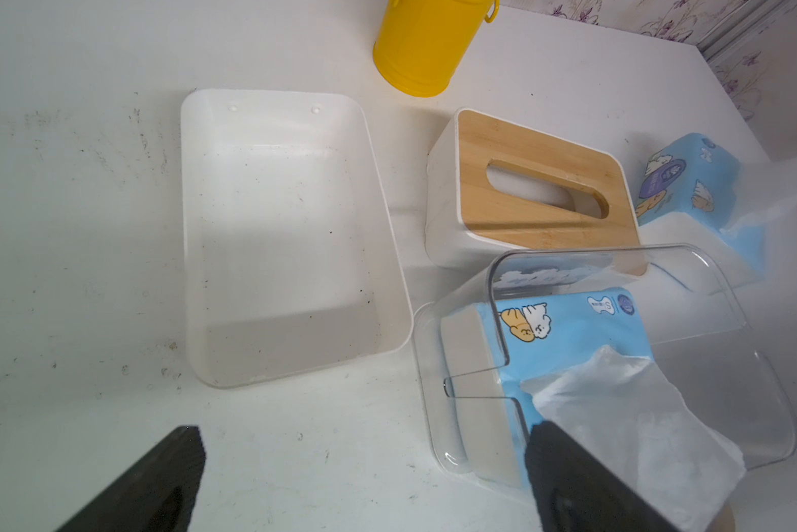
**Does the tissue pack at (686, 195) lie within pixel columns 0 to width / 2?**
no

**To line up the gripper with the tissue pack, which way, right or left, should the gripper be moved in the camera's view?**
right

